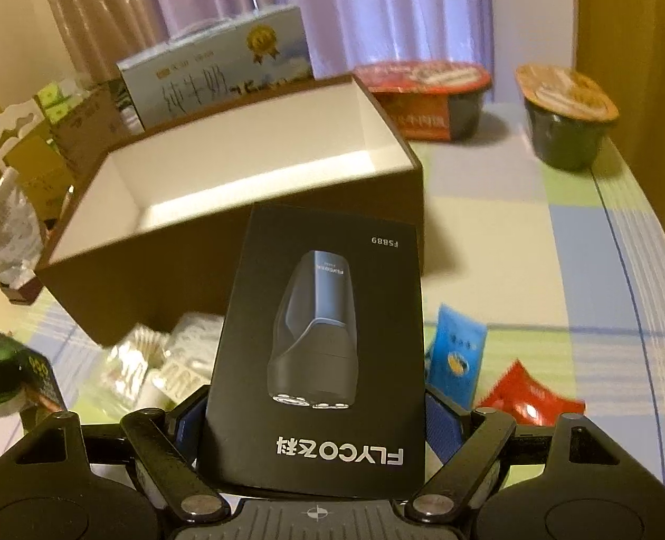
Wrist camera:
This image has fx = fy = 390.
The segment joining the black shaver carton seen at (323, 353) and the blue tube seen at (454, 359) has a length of 7.3 inches.
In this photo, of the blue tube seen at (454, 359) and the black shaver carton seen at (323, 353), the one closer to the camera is the black shaver carton.
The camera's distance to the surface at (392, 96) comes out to 18.7 inches.
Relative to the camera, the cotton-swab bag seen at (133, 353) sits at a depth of 12.5 inches.
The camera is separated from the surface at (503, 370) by 11.0 inches.
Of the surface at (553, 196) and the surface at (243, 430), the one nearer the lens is the surface at (243, 430).
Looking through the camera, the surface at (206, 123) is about 18.2 inches away.
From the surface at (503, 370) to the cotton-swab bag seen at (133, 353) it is 12.4 inches.
